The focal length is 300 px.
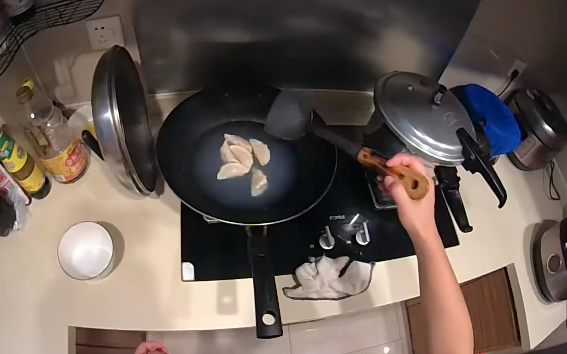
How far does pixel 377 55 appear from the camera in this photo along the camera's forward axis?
87.9 centimetres

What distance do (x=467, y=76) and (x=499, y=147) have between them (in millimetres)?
244

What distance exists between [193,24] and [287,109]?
1.556ft

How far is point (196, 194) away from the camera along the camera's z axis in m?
0.590

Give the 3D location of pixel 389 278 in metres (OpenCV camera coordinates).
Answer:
(0.254, 0.231, 0.653)

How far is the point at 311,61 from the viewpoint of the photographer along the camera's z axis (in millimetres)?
836

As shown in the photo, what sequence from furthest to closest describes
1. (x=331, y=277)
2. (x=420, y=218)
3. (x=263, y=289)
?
(x=331, y=277), (x=263, y=289), (x=420, y=218)

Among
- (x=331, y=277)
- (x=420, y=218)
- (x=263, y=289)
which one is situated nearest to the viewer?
(x=420, y=218)

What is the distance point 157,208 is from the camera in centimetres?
65.0

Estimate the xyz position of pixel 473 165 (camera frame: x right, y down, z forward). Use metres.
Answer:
(0.405, -0.028, 0.548)

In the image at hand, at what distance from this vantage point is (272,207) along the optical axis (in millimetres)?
608

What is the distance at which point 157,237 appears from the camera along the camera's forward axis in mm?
607

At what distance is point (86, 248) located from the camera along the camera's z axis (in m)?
0.540

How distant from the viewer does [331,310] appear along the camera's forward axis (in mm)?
593

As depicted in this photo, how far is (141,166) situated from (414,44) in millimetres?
930

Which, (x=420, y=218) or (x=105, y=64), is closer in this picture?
(x=420, y=218)

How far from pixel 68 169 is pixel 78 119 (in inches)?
7.53

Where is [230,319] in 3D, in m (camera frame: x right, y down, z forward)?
(-0.100, 0.286, 0.557)

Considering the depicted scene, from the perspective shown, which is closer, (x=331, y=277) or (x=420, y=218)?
(x=420, y=218)

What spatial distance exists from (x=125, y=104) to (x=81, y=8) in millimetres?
272

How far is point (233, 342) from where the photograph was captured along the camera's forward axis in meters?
1.199

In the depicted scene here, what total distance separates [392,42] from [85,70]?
91.7 cm
